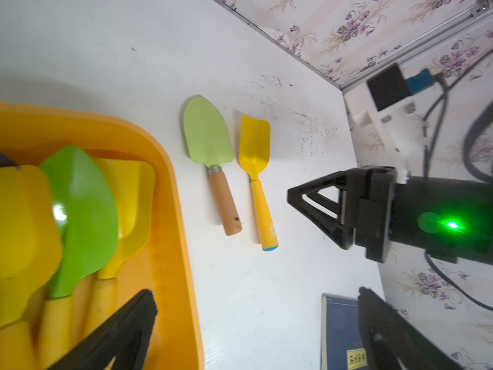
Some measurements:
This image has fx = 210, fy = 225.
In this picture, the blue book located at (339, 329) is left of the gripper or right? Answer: That's right.
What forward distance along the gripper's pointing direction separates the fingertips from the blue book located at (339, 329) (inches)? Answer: Around 7.3 inches forward.
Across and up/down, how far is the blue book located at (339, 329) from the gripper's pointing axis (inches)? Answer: The gripper should go 6.3 inches right and 13.8 inches down.
